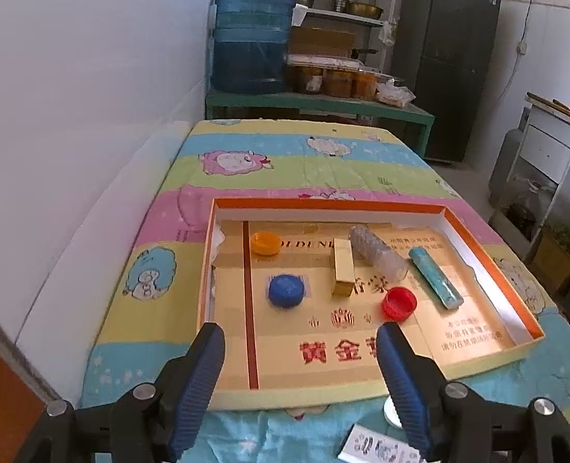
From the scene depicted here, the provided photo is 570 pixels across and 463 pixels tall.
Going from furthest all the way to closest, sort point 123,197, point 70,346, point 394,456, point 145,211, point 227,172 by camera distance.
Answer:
point 227,172 > point 145,211 > point 123,197 > point 70,346 > point 394,456

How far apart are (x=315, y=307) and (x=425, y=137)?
3.435 feet

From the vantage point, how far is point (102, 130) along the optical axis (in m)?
0.249

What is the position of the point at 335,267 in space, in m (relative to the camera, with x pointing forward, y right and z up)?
(0.289, 0.046, -0.033)

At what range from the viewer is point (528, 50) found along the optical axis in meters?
1.426

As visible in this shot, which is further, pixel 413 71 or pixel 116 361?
pixel 413 71

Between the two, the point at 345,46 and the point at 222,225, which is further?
the point at 345,46

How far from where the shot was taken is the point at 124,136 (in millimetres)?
305

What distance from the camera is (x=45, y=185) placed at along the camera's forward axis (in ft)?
0.543

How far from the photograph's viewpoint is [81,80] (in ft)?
0.636

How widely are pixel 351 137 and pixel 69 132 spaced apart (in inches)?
24.25

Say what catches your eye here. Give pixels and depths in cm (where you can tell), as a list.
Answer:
- dark fridge (447, 61): 169.4 cm
- big blue water jug (253, 34)

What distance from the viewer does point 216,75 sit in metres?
0.964

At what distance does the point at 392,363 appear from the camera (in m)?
0.094

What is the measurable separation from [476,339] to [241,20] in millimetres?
1031

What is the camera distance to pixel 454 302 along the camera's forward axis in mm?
271

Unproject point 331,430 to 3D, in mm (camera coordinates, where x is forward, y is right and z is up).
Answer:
(180, 30, -133)
